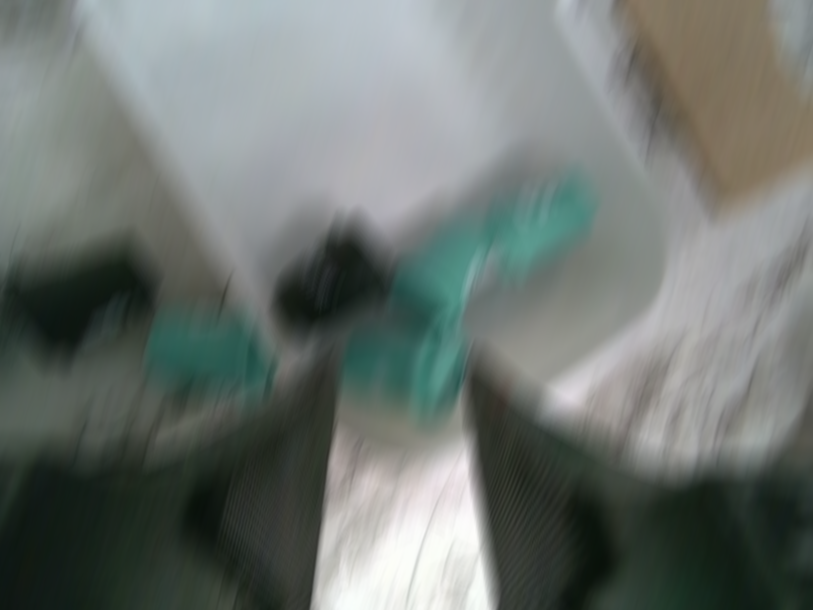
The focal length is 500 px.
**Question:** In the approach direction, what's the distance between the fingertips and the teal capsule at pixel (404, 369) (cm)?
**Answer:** 2.0 centimeters

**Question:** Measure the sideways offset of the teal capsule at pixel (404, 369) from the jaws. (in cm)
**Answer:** 0.6 centimeters to the right

